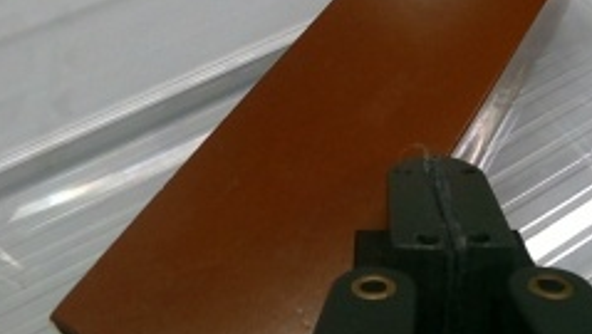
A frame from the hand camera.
- What distance separates the long reddish-brown cardboard box at (345,134) from the camera?
- Its depth is about 107 mm.
- Estimate how far pixel (122,288) lies from the long reddish-brown cardboard box at (345,134) in the physical scene.
- My estimate is 49 mm.
- For this image, determine the depth of pixel (533,80).
- It's 188 mm away.
- dist pixel (38,238) to pixel (533,80)?
- approx 176 mm
